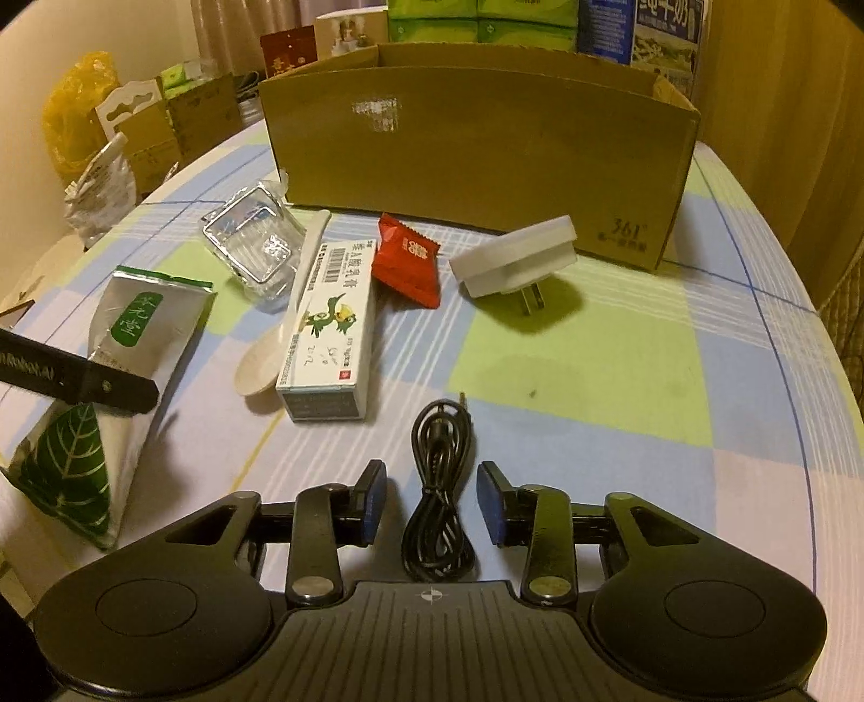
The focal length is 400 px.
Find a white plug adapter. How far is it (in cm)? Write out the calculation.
Position in the image: (519, 257)
Opposite edges: (507, 233), (526, 288)
Size in the image = sqrt((526 - 507)**2 + (288 - 233)**2) = 58 px
True size ~ 3.0 cm
Distance from the camera = focal length * true size / size in the image = 400 * 3.0 / 58 = 20.7 cm
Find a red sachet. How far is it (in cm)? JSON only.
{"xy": [408, 260], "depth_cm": 24.1}
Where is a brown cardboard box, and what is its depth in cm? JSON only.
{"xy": [476, 157], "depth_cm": 25.1}
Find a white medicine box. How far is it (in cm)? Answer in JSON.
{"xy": [330, 335], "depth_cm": 19.2}
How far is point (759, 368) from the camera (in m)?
0.204
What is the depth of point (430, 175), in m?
0.275
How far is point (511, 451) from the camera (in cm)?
18.0
